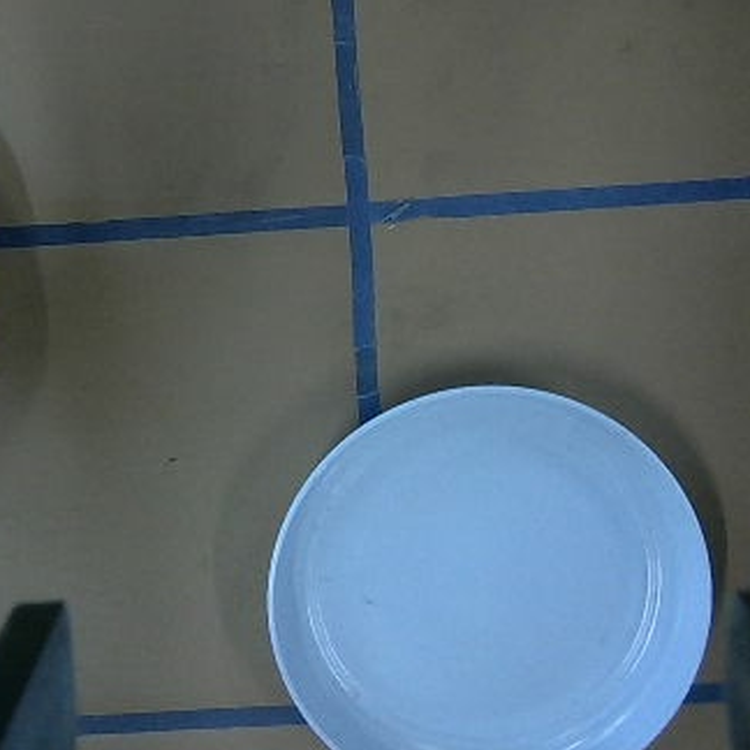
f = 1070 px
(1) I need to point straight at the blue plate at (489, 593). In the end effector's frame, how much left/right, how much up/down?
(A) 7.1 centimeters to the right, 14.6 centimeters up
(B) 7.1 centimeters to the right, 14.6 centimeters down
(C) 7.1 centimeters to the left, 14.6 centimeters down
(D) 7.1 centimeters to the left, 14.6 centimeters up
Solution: (B) 7.1 centimeters to the right, 14.6 centimeters down
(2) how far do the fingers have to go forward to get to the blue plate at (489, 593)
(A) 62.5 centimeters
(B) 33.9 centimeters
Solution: (B) 33.9 centimeters
